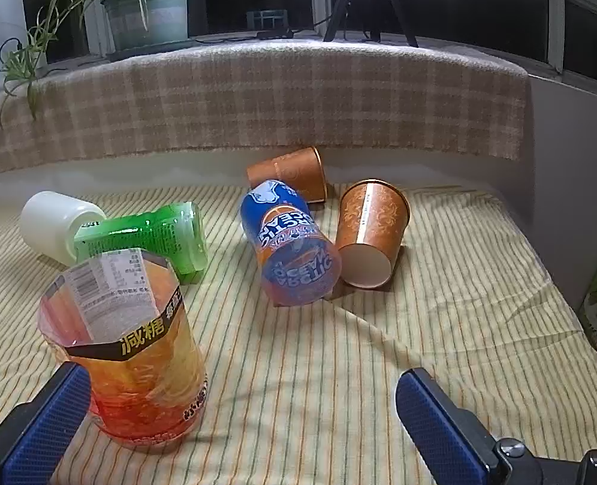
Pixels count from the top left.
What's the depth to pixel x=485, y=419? Seen from the camera, pixel x=485, y=419 lies at a depth of 20.1 cm.
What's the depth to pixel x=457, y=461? Seen from the camera, pixel x=457, y=461 lies at a depth of 7.0 cm.
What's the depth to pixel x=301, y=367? Seen from the camera, pixel x=301, y=367 lies at a depth of 25.1 cm.
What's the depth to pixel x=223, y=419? Seen from the camera, pixel x=223, y=419 lies at a depth of 21.1 cm.
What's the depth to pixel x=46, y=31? Seen from the camera, pixel x=46, y=31 lies at a depth of 36.2 cm.
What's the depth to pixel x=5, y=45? Seen from the camera, pixel x=5, y=45 lies at a depth of 52.9 cm.
